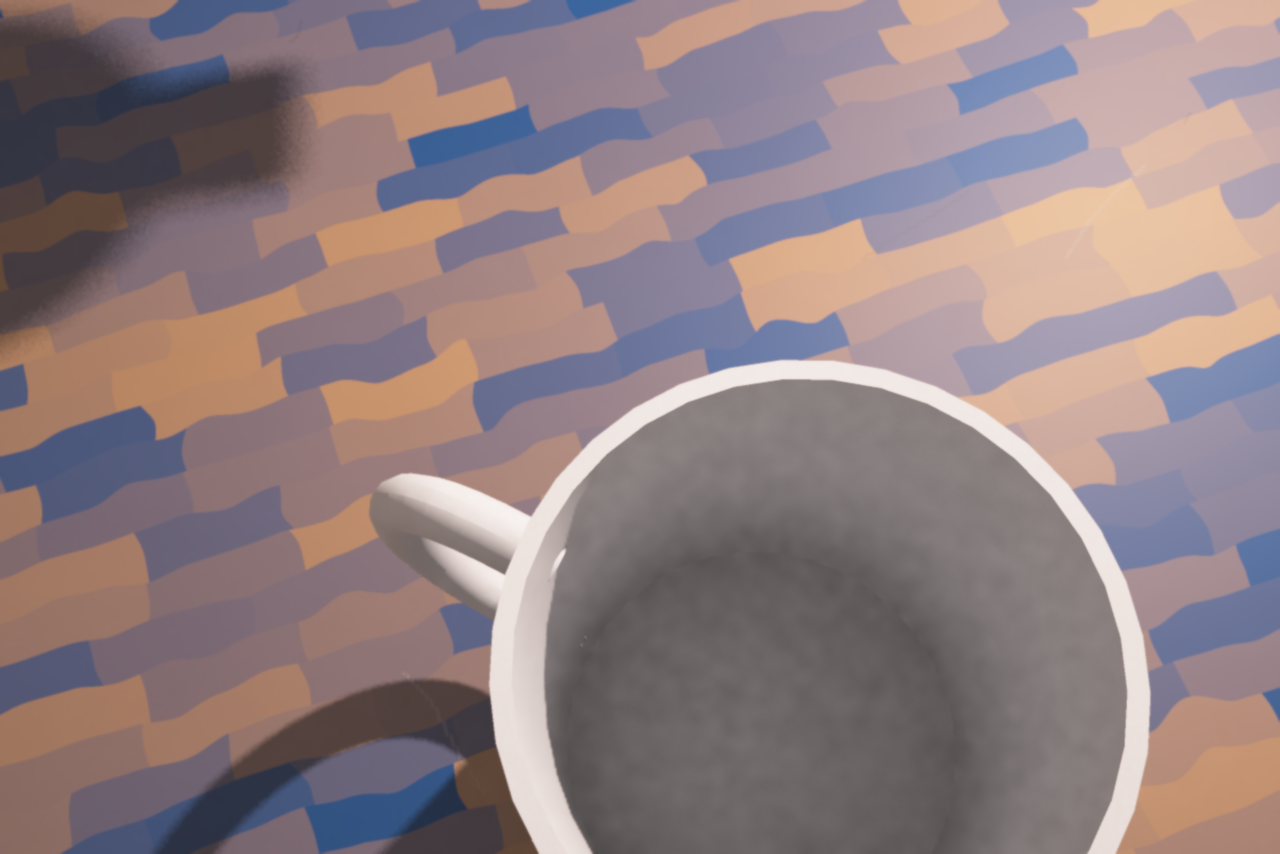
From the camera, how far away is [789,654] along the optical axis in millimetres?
267

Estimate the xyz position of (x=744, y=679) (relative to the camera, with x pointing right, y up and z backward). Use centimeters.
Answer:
(2.3, -5.6, -26.6)

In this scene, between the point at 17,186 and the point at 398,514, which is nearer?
the point at 398,514

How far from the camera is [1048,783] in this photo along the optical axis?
189 mm

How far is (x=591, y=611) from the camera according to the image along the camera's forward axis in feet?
0.80

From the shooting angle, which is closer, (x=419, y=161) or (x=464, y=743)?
(x=464, y=743)

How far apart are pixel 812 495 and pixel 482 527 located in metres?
0.07

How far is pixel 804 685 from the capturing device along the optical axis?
265mm

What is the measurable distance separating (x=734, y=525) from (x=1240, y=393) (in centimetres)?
13.4

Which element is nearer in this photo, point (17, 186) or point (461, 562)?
point (461, 562)

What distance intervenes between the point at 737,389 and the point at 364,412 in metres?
0.14

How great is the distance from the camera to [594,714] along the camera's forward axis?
0.26 m

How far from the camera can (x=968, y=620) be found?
231 millimetres

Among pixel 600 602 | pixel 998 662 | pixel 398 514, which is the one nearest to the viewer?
pixel 398 514

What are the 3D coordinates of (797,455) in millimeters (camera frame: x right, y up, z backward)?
(28, -5, -212)

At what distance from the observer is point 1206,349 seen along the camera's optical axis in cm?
29.5

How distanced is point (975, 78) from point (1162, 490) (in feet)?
0.40

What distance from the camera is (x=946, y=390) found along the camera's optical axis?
29.3cm

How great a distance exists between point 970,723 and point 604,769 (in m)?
0.08

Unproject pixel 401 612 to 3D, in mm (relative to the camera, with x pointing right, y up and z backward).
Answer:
(-55, -42, -276)

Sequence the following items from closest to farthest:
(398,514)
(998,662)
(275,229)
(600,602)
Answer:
1. (398,514)
2. (998,662)
3. (600,602)
4. (275,229)

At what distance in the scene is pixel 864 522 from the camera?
0.24 m

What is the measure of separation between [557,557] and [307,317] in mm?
143
